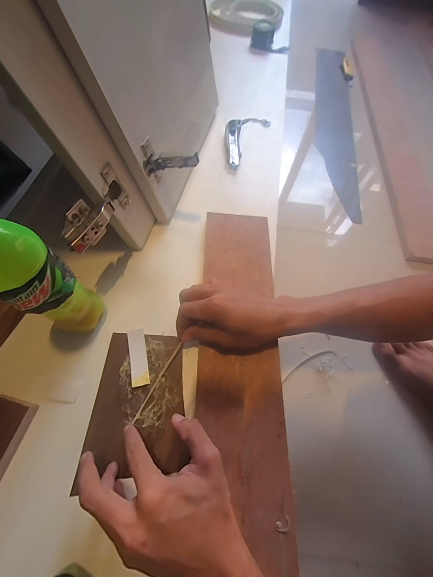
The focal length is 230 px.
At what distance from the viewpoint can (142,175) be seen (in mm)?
339

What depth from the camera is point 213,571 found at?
7.43 inches

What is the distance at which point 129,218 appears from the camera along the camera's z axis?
0.356m

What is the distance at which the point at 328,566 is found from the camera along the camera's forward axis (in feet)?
1.091

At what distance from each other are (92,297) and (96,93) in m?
0.239

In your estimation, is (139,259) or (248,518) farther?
(139,259)

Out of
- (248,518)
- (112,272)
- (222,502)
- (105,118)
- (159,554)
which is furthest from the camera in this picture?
(112,272)

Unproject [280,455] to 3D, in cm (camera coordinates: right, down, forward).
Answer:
(7.3, 19.2, 26.8)

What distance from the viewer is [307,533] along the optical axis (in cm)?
34.7

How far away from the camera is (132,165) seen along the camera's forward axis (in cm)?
32.8

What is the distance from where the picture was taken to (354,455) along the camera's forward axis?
39.9 cm

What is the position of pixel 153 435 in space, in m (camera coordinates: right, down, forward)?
(-0.076, 0.179, 0.285)

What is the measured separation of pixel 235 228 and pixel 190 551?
1.257 feet

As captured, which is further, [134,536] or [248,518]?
[248,518]

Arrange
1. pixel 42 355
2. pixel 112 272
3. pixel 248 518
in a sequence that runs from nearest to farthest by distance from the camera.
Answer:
pixel 248 518 → pixel 42 355 → pixel 112 272

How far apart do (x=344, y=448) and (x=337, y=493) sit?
0.067 m

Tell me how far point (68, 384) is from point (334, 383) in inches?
16.98

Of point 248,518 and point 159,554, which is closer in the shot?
point 159,554

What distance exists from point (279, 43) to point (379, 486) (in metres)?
1.485

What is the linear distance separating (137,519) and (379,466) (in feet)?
1.338

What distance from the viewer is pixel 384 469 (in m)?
0.391

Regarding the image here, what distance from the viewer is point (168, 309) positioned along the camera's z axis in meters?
0.353

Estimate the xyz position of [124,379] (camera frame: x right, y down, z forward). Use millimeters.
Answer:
(-122, 120, 309)
